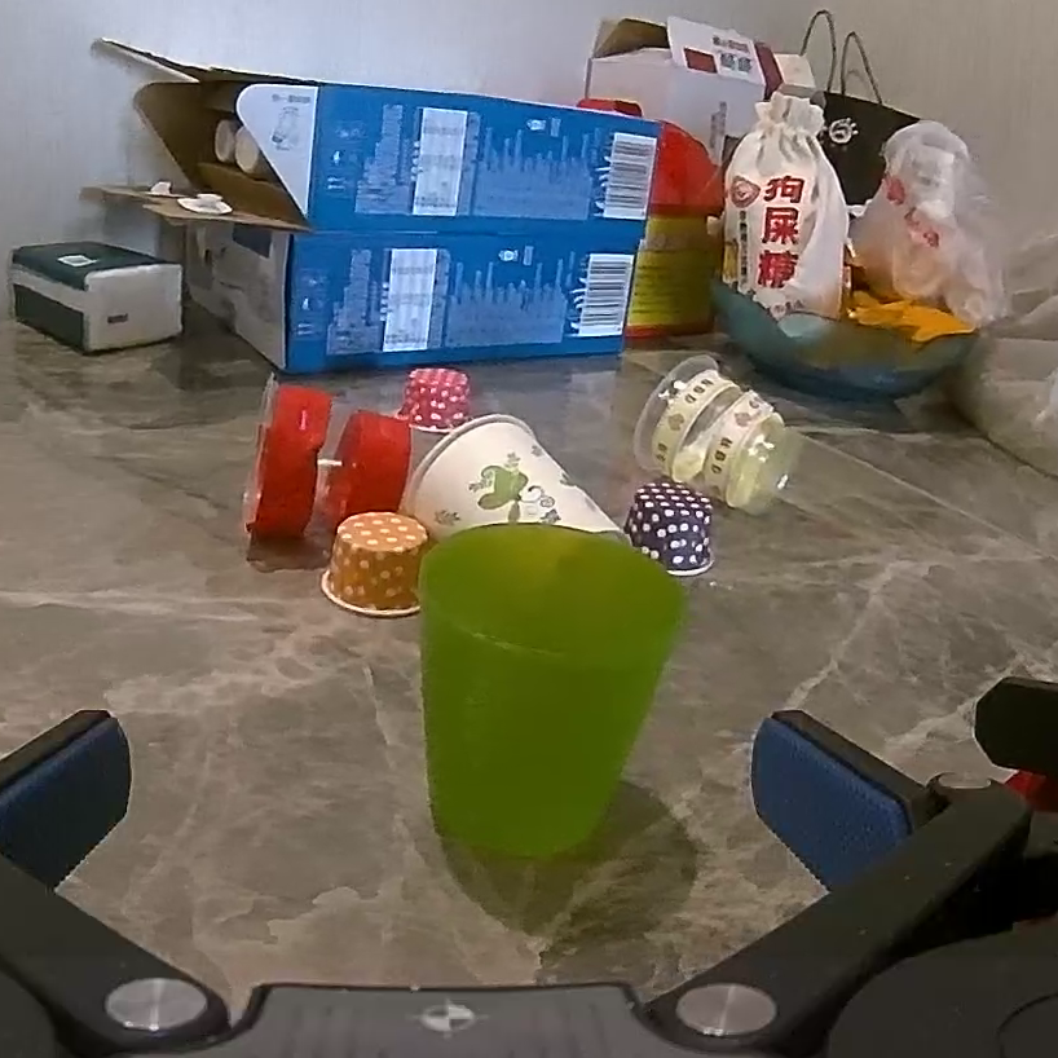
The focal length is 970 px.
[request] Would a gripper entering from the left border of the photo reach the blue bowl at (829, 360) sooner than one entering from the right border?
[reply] no
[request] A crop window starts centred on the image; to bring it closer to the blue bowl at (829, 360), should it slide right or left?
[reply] right
